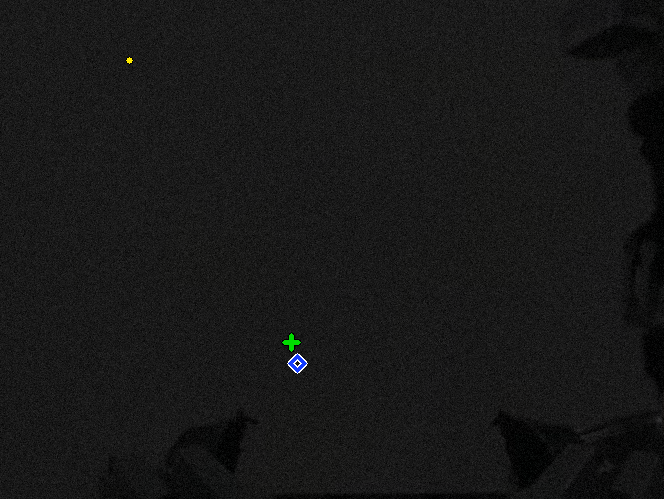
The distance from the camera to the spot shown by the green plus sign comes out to 671mm.
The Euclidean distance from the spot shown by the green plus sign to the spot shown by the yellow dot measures 331mm.
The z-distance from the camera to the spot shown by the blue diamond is 669mm.
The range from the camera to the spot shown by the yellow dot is 693mm.
